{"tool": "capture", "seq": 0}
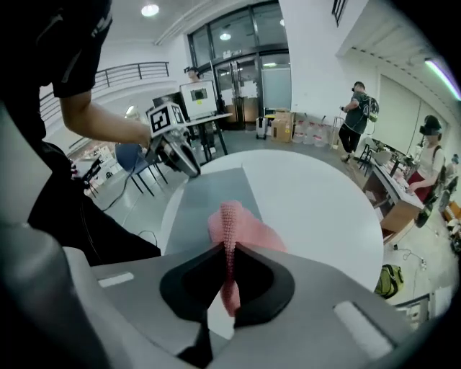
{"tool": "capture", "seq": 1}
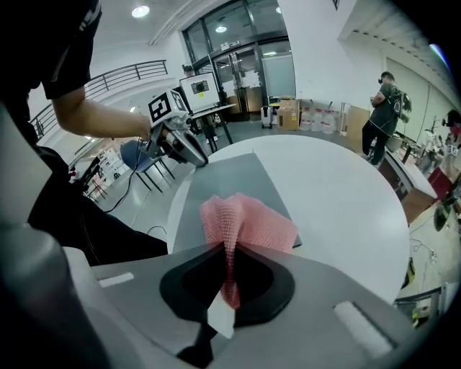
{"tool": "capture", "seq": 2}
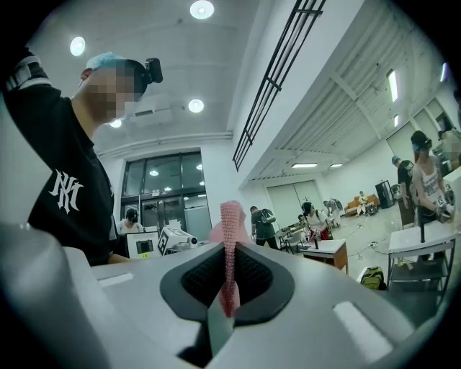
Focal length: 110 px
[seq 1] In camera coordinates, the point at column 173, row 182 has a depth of 162 centimeters.
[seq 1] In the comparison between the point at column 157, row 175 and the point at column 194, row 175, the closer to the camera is the point at column 194, row 175.
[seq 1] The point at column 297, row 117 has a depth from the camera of 209 centimeters.
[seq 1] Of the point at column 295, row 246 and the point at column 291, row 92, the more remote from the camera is the point at column 291, row 92.
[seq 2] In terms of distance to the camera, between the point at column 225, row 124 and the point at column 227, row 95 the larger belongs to the point at column 225, row 124.
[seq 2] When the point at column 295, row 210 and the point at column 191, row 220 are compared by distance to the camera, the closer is the point at column 191, row 220.
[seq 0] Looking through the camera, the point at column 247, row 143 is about 265 centimeters away.
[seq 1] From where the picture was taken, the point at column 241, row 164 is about 23 centimeters away.
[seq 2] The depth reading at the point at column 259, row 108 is 225 centimeters.
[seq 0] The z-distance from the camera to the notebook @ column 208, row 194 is 23 centimeters.
